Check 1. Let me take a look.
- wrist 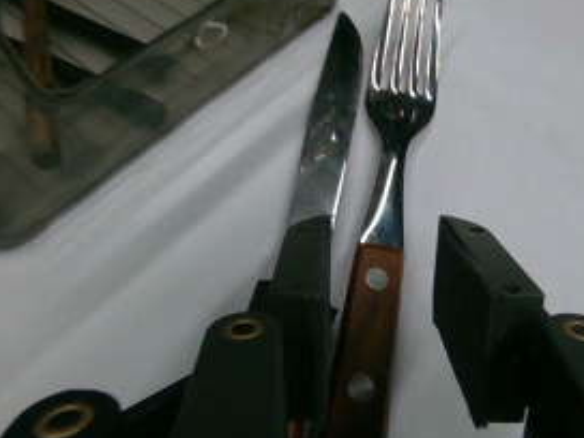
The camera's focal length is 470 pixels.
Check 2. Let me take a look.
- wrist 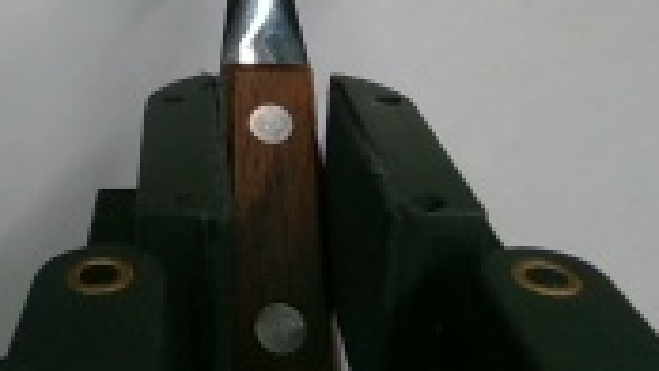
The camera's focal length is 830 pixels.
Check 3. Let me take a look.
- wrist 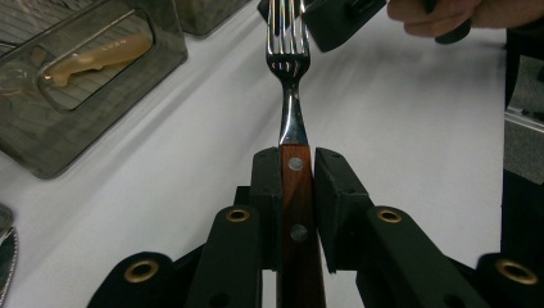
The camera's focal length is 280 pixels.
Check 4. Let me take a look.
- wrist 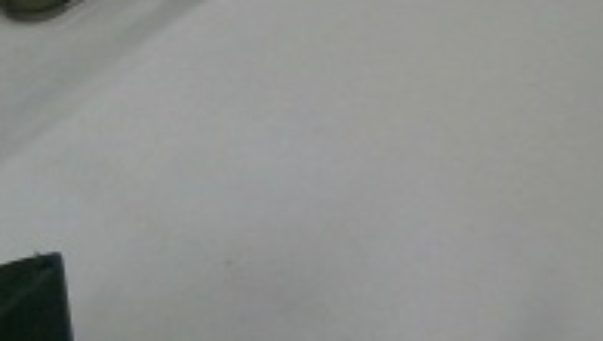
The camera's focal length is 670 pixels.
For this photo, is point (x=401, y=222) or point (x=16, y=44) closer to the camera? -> Point (x=401, y=222)
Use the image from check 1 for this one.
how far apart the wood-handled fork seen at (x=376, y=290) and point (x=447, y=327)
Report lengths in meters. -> 0.025 meters
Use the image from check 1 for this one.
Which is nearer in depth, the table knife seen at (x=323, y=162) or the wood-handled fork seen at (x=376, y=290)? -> The wood-handled fork
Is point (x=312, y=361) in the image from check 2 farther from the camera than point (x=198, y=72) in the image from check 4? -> Nope
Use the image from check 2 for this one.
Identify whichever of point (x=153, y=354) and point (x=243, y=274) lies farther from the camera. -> Point (x=243, y=274)
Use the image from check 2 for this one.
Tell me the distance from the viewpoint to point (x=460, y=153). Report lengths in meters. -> 0.163 meters
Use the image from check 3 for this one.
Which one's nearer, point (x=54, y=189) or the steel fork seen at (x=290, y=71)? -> The steel fork seen at (x=290, y=71)
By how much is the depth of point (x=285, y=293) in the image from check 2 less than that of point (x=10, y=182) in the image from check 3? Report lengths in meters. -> 0.088 meters
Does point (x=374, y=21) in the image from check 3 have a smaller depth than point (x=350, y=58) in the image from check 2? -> Nope
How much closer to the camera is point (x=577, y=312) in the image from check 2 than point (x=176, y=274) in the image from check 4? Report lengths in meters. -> 0.083 meters
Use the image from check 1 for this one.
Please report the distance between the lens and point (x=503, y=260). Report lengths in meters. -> 0.078 meters
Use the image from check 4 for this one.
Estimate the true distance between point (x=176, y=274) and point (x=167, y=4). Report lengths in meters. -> 0.107 meters
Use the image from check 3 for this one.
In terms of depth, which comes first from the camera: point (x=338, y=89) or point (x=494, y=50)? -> Point (x=338, y=89)
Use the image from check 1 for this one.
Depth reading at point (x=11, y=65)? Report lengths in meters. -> 0.108 meters
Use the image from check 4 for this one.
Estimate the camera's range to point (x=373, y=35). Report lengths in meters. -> 0.224 meters
